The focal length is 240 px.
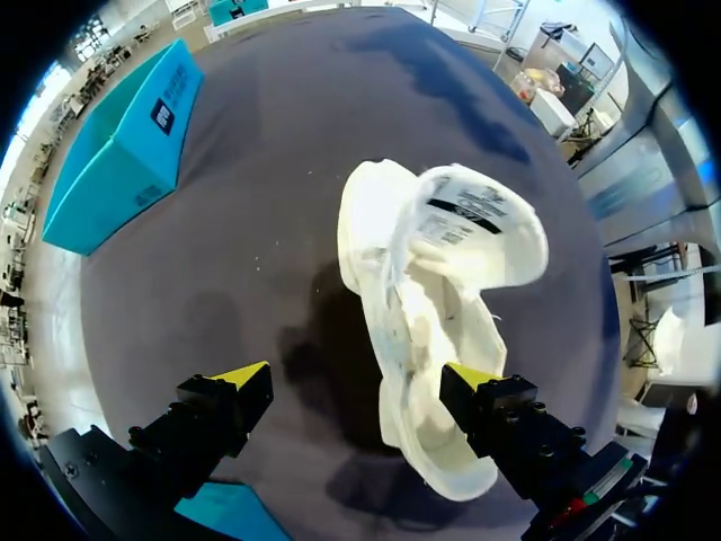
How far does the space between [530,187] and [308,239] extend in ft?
1.02

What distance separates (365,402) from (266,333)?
0.12 meters

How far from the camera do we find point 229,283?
0.23 m

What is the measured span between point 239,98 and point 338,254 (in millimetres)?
338

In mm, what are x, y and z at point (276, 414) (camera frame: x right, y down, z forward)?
(-84, 142, 205)

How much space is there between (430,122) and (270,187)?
0.763ft

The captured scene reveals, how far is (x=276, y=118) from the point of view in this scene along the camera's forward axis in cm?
27.0

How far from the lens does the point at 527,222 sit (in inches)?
2.87

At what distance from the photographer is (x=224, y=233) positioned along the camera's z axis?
23.7 centimetres

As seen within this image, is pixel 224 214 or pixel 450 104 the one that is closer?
pixel 224 214

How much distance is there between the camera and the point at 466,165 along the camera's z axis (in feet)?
0.85

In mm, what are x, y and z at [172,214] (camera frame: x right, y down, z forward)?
(-249, -83, 241)

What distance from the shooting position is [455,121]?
0.900ft

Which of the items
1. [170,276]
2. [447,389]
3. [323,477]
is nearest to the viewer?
[447,389]

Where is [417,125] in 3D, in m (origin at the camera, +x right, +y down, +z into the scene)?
(0.080, -0.204, 0.269)

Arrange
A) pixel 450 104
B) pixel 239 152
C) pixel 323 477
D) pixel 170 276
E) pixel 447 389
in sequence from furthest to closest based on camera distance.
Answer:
1. pixel 450 104
2. pixel 239 152
3. pixel 170 276
4. pixel 323 477
5. pixel 447 389

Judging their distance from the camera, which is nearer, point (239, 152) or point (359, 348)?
point (359, 348)

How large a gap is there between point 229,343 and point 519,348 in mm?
322

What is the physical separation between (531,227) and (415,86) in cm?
36.2

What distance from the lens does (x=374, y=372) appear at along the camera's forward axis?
216mm

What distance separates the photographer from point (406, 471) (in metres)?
0.19

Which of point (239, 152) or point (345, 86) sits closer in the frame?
point (239, 152)

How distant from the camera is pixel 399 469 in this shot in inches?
7.68
